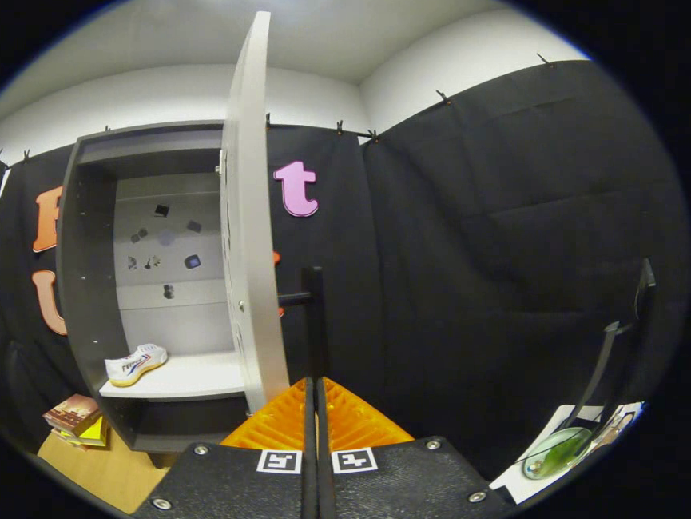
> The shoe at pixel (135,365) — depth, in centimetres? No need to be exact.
It's about 38 centimetres away.
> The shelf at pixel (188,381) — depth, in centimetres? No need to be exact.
It's about 43 centimetres away.
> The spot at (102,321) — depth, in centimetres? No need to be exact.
It's about 39 centimetres away.
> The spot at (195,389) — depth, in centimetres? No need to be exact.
It's about 40 centimetres away.
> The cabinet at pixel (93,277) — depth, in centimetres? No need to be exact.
It's about 37 centimetres away.
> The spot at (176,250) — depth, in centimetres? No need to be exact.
It's about 65 centimetres away.
